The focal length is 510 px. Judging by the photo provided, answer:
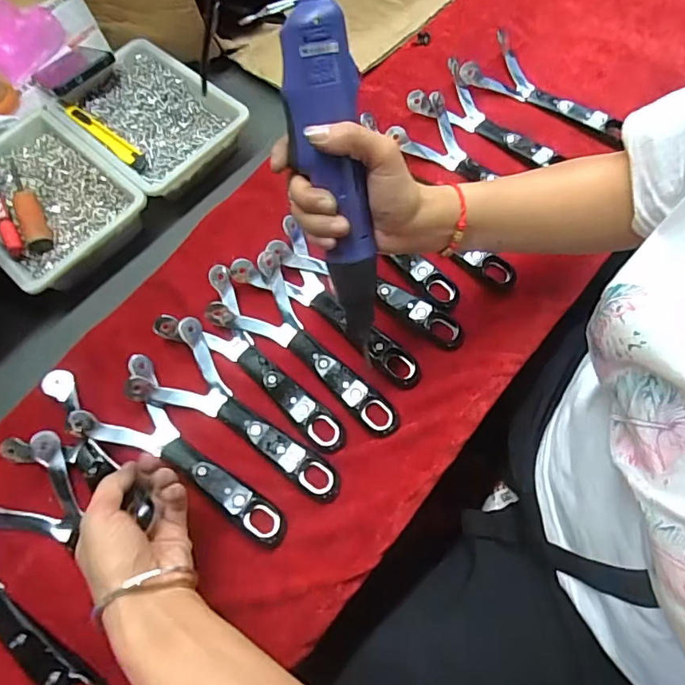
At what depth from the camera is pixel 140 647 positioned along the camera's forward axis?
11.81 inches

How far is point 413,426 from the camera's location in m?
0.453

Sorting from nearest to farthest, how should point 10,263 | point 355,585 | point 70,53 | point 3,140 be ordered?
1. point 355,585
2. point 10,263
3. point 3,140
4. point 70,53

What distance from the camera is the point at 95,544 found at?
0.327 metres

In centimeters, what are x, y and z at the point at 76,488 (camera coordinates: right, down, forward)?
(-22.6, 12.1, 44.8)

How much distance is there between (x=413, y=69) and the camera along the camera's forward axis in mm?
588

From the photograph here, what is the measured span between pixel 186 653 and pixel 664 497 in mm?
263

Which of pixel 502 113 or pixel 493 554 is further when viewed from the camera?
pixel 502 113

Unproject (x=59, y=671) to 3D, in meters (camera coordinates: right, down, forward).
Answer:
(-0.208, 0.237, 0.400)

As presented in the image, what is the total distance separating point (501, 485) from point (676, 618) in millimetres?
350

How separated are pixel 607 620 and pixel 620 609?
2.3 cm

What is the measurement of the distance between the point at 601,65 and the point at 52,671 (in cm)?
79.7

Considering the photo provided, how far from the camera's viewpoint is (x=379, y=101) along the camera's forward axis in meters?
0.579

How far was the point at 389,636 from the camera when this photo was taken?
479 millimetres

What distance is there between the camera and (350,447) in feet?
1.476

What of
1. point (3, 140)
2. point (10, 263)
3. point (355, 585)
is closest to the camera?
point (355, 585)

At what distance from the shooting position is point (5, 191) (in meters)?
0.530

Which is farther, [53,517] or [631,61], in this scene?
[631,61]

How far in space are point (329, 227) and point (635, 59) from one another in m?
0.504

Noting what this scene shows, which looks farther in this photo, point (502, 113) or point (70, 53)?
point (70, 53)

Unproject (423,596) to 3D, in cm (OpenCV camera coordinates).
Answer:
(7.4, 23.1, 50.2)

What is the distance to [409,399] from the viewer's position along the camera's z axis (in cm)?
46.0

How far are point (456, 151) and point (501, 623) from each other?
0.454m
